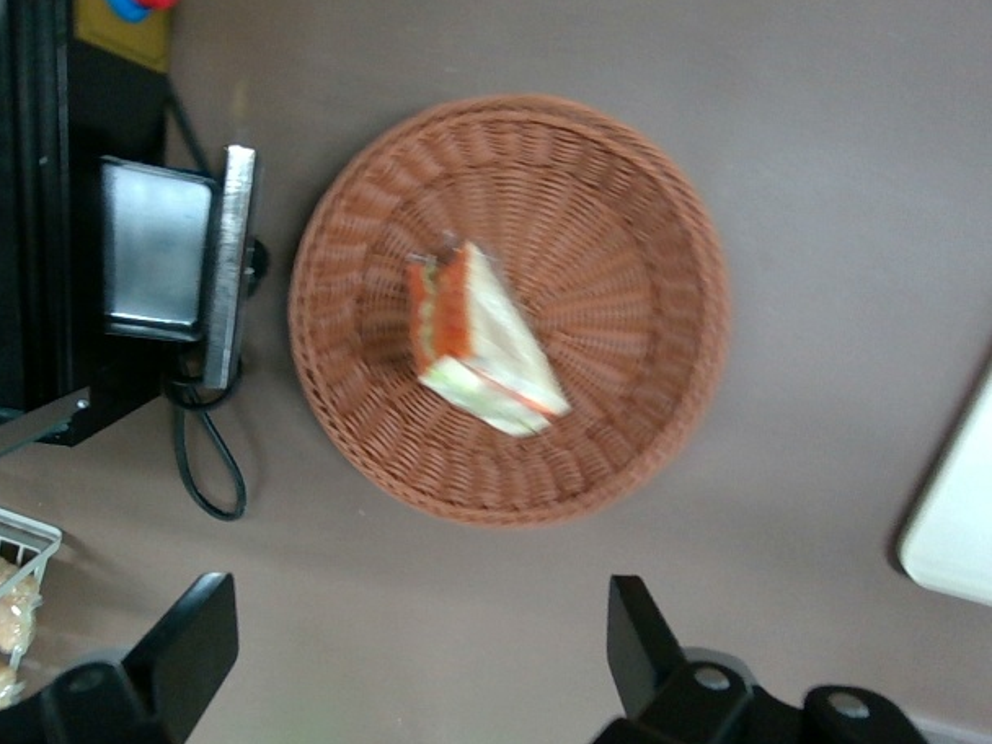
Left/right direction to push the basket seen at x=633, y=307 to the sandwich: left.
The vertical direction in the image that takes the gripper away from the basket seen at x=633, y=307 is down.
